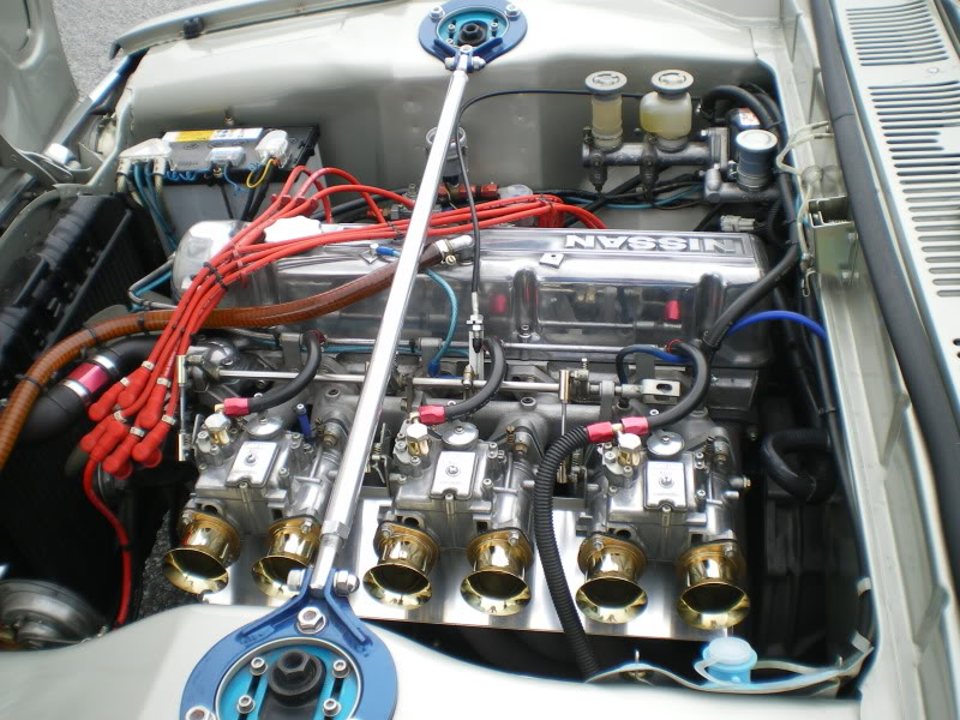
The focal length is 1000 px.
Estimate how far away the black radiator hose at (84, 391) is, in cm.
117.1
